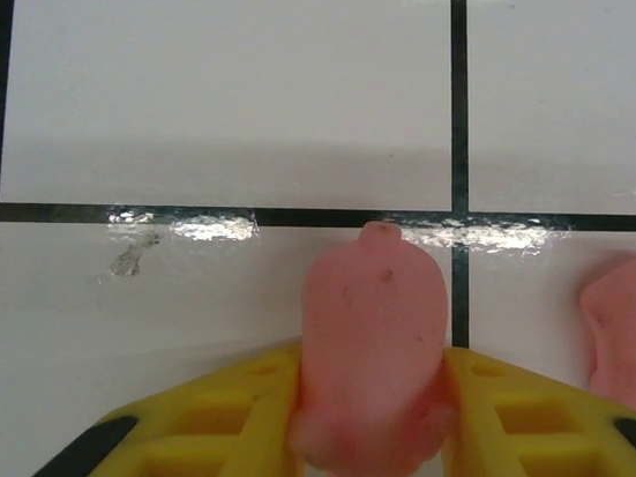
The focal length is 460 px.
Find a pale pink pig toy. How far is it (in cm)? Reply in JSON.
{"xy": [373, 417], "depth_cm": 8.0}
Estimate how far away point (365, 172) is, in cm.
10.2
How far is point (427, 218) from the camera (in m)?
0.102
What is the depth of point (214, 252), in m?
0.097
